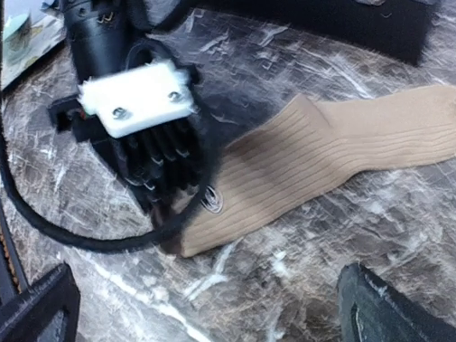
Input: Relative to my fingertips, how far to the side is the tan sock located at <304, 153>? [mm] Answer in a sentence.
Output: To line the gripper up with the tan sock located at <304, 153>, it needs to move 77 mm to the right.
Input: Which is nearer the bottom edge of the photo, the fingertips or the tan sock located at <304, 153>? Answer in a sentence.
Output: The fingertips are nearer the bottom of the photo than the tan sock located at <304, 153>.
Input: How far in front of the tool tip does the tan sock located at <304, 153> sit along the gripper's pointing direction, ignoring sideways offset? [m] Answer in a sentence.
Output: In the gripper's forward direction, the gap from the tips to the tan sock located at <304, 153> measures 0.145 m.
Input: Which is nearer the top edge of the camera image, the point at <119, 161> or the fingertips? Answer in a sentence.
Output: The point at <119, 161> is nearer the top of the camera image than the fingertips.
